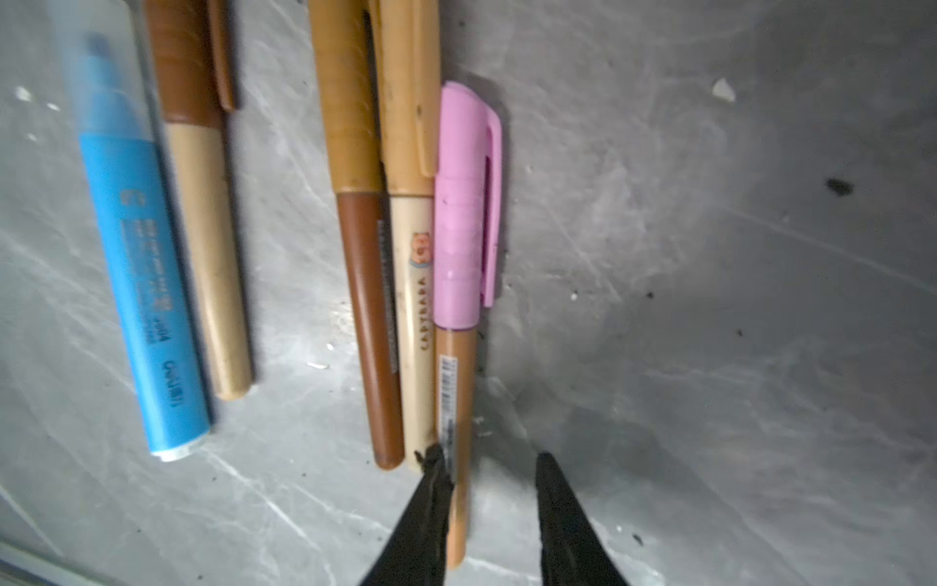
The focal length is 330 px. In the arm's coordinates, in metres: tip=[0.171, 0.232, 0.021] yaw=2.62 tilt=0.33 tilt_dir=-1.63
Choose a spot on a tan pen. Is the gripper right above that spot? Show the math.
Tan pen: pixel (457, 381)
Where the gripper would land: (491, 442)
Error right in the image ≈ -0.009 m
Error up in the image ≈ 0.025 m
Image right, in the arm's axes = (cos(yaw), sin(yaw)) = (cos(2.62), sin(2.62)) = (-0.867, 0.498)
Image up, in the arm's axes = (-sin(yaw), cos(yaw)) = (-0.498, -0.867)
Move = error right × image right + error up × image up = -0.009 × (-0.867, 0.498) + 0.025 × (-0.498, -0.867) = (-0.005, -0.026) m
Target = tip + move = (0.171, 0.232) + (-0.005, -0.026) = (0.166, 0.206) m
Distance to move = √((-0.005)² + (-0.026)²) = 0.026 m
Lined up (within 0.02 m)? 0.026 ≥ 0.02, so no
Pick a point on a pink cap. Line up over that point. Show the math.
Pink cap: pixel (462, 202)
Where the gripper would land: (491, 442)
Error right in the image ≈ -0.008 m
Error up in the image ≈ 0.072 m
Image right, in the arm's axes = (cos(yaw), sin(yaw)) = (cos(2.62), sin(2.62)) = (-0.867, 0.498)
Image up, in the arm's axes = (-sin(yaw), cos(yaw)) = (-0.498, -0.867)
Move = error right × image right + error up × image up = -0.008 × (-0.867, 0.498) + 0.072 × (-0.498, -0.867) = (-0.029, -0.066) m
Target = tip + move = (0.171, 0.232) + (-0.029, -0.066) = (0.142, 0.166) m
Distance to move = √((-0.029)² + (-0.066)²) = 0.072 m
Lined up before the move (within 0.02 m)? 0.072 ≥ 0.02, so no
